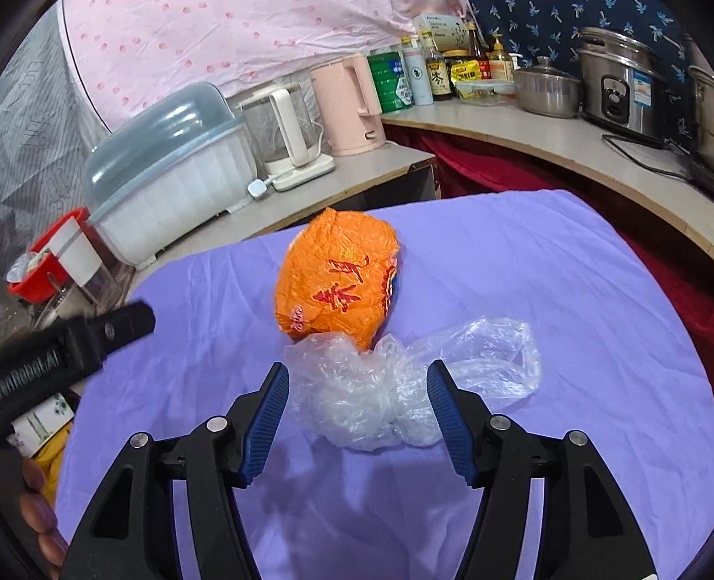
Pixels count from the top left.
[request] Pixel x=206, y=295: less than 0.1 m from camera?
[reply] no
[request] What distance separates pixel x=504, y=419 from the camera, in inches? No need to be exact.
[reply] around 3 in
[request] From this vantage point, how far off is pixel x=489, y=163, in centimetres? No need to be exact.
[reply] around 46 cm
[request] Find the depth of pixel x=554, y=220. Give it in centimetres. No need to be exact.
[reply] around 25 cm
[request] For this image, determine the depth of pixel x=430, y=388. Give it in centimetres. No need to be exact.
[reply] around 11 cm
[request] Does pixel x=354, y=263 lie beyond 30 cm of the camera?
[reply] no
